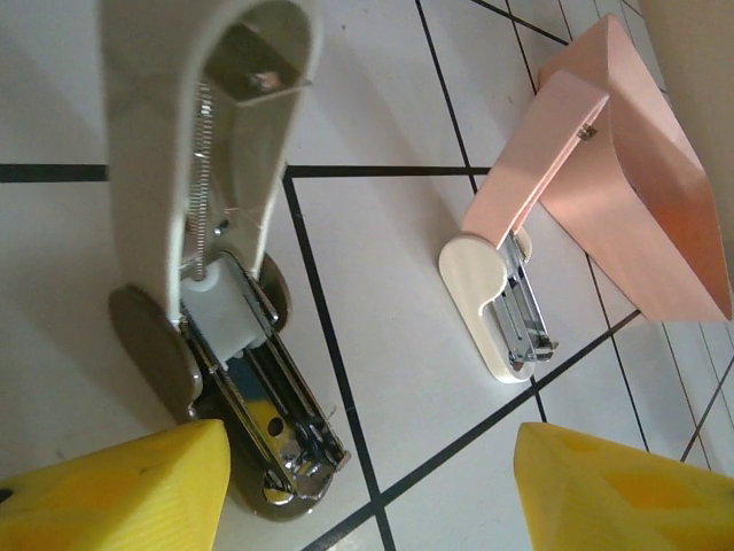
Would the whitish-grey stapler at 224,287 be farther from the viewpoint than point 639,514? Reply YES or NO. YES
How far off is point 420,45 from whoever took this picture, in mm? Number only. 200
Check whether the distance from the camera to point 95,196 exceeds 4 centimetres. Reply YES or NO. YES
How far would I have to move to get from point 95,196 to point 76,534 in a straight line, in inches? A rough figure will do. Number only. 3
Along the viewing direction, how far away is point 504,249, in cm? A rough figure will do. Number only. 17
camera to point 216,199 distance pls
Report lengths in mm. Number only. 76
